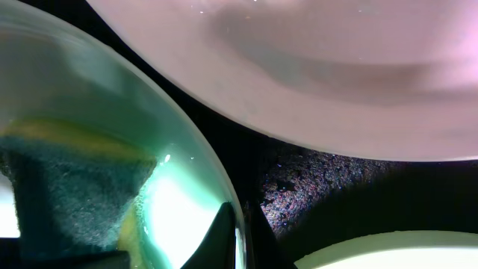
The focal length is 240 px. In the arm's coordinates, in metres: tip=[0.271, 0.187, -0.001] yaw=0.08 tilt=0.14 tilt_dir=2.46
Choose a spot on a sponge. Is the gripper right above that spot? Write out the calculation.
Sponge: pixel (68, 194)
Where the gripper would land: (239, 202)
Error right in the image ≈ -0.055 m
Error up in the image ≈ 0.017 m
Image right, in the arm's axes = (cos(yaw), sin(yaw)) = (cos(0.08), sin(0.08)) = (0.997, 0.080)
Image up, in the arm's axes = (-sin(yaw), cos(yaw)) = (-0.080, 0.997)
Move = error right × image right + error up × image up = -0.055 × (0.997, 0.080) + 0.017 × (-0.080, 0.997) = (-0.056, 0.013) m
Goal = tip + move = (0.271, 0.187) + (-0.056, 0.013) = (0.215, 0.200) m
Length of the move = √((-0.056)² + 0.013²) = 0.057 m
Lined up (within 0.02 m)? 0.057 ≥ 0.02, so no
